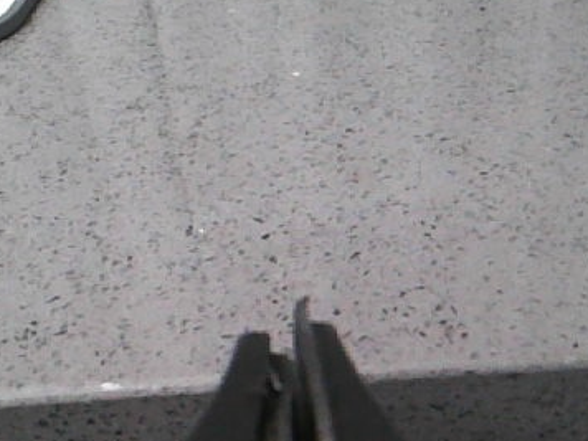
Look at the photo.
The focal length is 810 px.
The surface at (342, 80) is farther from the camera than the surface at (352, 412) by 23.3 centimeters.
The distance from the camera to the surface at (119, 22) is 38.7 centimeters.
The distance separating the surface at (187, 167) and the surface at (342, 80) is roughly 8.3 centimeters.
